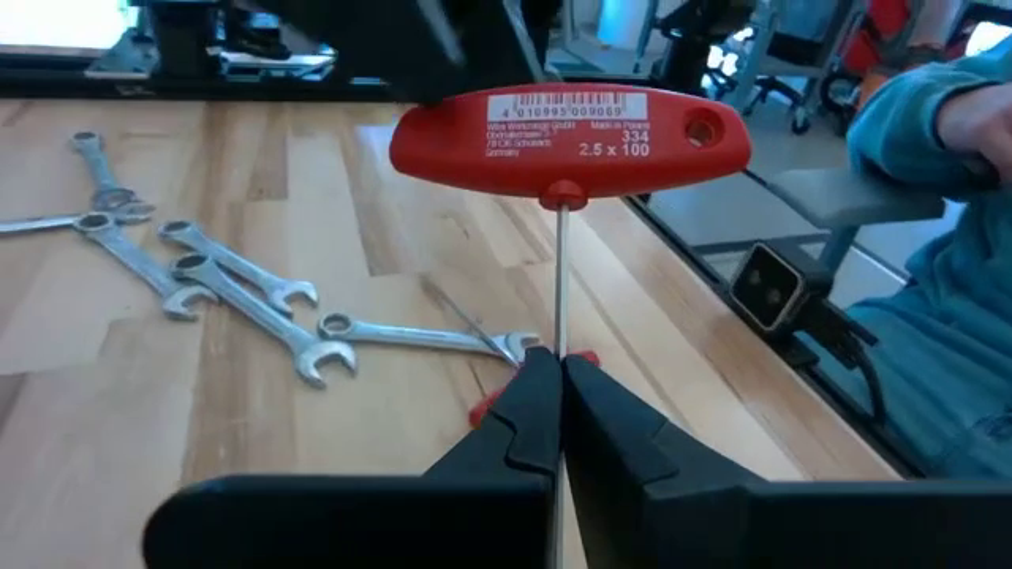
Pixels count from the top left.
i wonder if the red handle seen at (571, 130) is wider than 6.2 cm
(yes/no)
No.

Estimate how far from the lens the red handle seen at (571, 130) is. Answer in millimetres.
106 mm, roughly.

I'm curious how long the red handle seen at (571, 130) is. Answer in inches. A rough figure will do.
Roughly 3 in.

